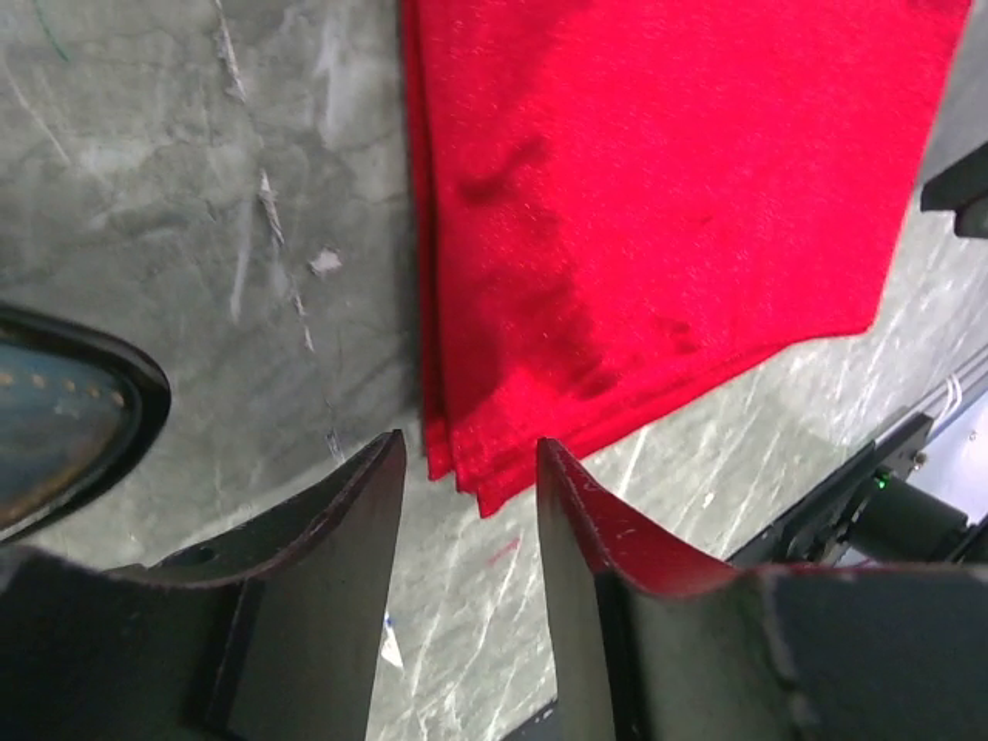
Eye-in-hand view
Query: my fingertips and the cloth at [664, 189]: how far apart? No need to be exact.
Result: around 4 inches
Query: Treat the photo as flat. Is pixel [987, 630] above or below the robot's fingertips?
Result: below
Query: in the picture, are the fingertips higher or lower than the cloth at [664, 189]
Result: lower
